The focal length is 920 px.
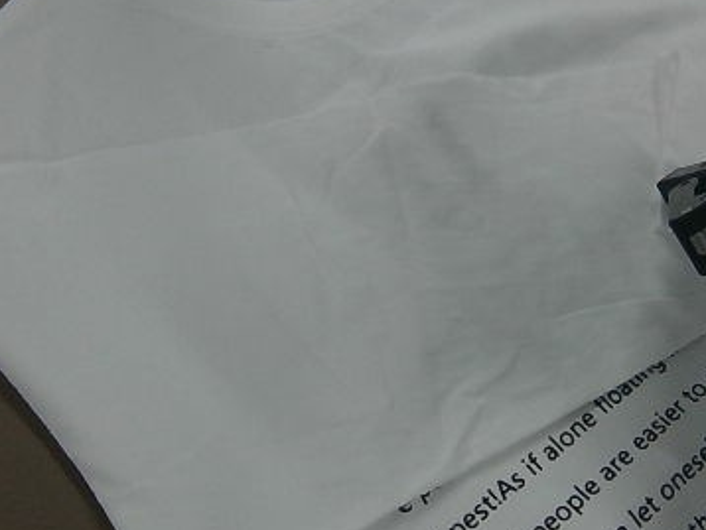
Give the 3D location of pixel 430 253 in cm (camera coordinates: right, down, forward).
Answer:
(3.7, -0.6, 43.2)

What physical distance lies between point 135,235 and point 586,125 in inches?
9.39

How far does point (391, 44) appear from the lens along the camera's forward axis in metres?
0.49

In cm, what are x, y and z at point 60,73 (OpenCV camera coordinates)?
(-14.2, -9.3, 45.2)

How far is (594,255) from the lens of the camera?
445 mm

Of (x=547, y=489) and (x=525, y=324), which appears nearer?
(x=547, y=489)

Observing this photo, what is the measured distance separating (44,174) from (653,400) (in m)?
0.30

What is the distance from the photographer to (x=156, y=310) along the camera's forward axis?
0.40m

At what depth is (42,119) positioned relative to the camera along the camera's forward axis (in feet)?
1.44

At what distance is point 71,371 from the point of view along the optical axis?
38.4 centimetres

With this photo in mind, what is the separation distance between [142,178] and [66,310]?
7.5 centimetres

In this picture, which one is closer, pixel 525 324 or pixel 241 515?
pixel 241 515

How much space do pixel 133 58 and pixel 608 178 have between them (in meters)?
0.25

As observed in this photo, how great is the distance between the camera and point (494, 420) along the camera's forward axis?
0.40m

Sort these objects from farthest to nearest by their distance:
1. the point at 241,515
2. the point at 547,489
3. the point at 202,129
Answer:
the point at 202,129 > the point at 547,489 > the point at 241,515

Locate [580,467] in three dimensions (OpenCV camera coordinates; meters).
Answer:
(0.099, 0.089, 0.396)

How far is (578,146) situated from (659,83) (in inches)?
2.79

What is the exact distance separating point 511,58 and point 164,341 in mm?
243

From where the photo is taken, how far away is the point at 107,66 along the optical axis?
1.504 feet

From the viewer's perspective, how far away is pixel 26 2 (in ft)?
1.53

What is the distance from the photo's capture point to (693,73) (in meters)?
0.51

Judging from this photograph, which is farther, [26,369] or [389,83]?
[389,83]

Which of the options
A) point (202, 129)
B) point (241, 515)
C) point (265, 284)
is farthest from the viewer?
point (202, 129)
